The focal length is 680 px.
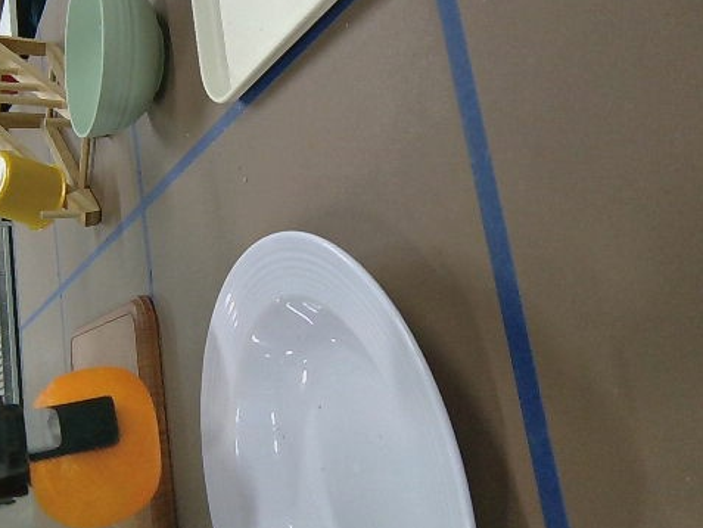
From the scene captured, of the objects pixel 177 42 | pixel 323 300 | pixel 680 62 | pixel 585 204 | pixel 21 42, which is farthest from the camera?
pixel 21 42

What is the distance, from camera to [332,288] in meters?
0.28

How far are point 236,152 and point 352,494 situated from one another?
218 millimetres

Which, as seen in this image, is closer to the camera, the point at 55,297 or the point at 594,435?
the point at 594,435

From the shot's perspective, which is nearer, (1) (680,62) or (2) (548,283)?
(1) (680,62)

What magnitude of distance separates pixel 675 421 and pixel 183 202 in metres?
0.39

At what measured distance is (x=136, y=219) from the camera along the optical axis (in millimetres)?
603

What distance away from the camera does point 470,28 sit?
25.0 cm

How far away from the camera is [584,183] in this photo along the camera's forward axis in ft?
0.71

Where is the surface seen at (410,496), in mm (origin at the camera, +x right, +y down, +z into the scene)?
(23, 92, 278)

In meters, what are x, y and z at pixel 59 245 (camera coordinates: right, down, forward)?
(-0.395, -0.025, 0.898)

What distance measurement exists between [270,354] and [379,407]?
8.0 cm

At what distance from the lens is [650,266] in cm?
20.0

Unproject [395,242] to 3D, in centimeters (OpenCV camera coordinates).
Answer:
(1.9, -0.9, 29.5)

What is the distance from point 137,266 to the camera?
609 millimetres

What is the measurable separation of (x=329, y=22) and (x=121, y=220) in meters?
0.39

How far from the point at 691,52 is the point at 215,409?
29.3cm

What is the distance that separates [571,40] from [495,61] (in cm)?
3.2

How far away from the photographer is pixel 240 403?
1.213ft

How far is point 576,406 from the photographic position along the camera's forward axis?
0.22 meters

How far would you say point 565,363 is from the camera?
227 millimetres

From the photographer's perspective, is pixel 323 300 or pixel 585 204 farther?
pixel 323 300

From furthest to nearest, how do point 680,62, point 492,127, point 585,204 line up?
point 492,127 > point 585,204 > point 680,62
